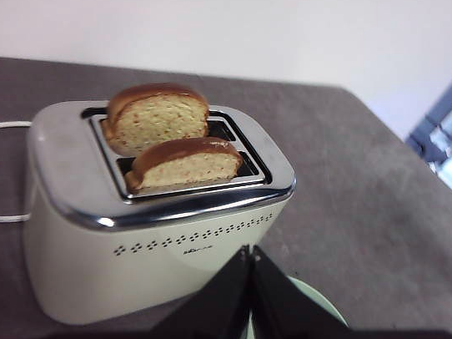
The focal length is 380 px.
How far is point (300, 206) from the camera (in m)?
0.694
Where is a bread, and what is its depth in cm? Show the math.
Position in the image: (186, 164)
Endpoints: (132, 170), (238, 154)
Size in pixels = sqrt((238 - 132)**2 + (170 - 154)**2) = 107 px
Real size ~ 9.8 cm
Distance = focal length * real size / size in pixels = 380 * 9.8 / 107 = 34.8 cm
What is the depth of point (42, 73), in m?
0.672
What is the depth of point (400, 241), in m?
0.737
